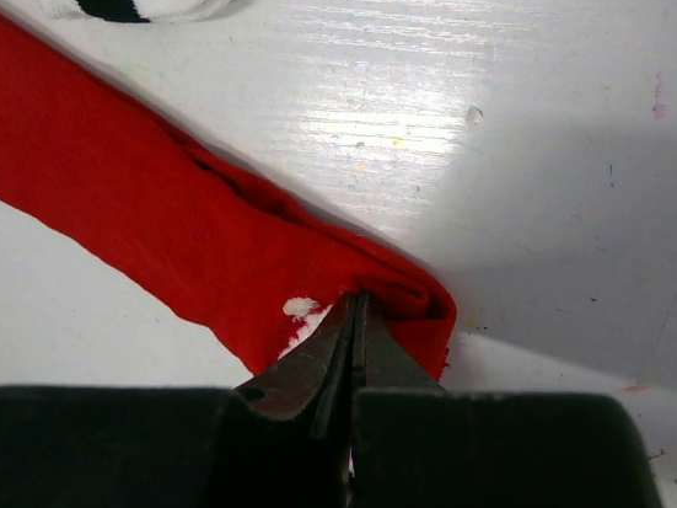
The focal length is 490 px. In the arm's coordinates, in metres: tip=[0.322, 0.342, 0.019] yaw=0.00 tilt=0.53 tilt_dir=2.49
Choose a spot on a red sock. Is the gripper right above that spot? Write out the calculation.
Red sock: at (69, 150)
Where the gripper would land: (369, 292)
Offset right in the picture ~ -0.112 m
Offset up in the picture ~ 0.034 m
Picture right, in the arm's axes = (cos(yaw), sin(yaw)) = (cos(0.00), sin(0.00)) = (1.000, 0.000)
Picture up, in the arm's axes = (-sin(yaw), cos(yaw)) = (0.000, 1.000)
Move = offset right * picture right + offset up * picture up = -0.112 * (1.000, 0.000) + 0.034 * (0.000, 1.000) = (-0.112, 0.034) m
New position = tip + move = (0.322, 0.342) + (-0.112, 0.034) = (0.210, 0.376) m
Length of the move = sqrt((-0.112)**2 + 0.034**2) = 0.117 m
Lined up (within 0.02 m)? 0.117 >= 0.02, so no
